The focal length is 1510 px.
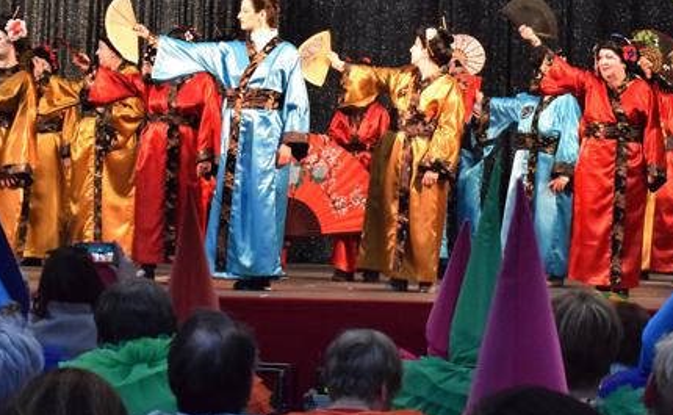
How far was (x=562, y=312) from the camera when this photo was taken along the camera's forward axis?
10.7ft

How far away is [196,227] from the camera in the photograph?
458 cm

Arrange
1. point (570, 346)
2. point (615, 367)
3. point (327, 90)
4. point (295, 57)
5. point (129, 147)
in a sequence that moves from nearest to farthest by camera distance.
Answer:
point (570, 346)
point (615, 367)
point (295, 57)
point (129, 147)
point (327, 90)

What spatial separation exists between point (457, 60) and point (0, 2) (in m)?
3.85

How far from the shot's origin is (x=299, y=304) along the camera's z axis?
7.43 m

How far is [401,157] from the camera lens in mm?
10124

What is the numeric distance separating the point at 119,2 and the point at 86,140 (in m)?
1.24

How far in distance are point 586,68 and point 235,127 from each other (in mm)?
3900

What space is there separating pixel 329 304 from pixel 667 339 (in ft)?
15.8

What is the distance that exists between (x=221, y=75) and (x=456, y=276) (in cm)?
500

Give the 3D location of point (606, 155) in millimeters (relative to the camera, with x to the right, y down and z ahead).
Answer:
(1807, -346, 10120)

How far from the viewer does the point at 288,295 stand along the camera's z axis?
7.85 meters

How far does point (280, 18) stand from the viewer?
12277 millimetres

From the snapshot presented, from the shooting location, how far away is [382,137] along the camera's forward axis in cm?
1058

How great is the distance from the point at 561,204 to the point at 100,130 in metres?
3.26

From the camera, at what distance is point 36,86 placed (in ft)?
34.5

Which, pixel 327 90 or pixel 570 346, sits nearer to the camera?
pixel 570 346

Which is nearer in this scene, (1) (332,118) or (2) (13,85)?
(2) (13,85)

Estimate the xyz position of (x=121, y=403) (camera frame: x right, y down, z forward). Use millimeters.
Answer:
(-314, 285, 2212)

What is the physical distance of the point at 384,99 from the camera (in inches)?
479

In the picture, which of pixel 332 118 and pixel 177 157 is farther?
pixel 332 118

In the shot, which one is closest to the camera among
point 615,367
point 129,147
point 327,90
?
point 615,367

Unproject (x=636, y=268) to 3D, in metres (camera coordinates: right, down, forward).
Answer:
(2.02, 0.41, 10.23)
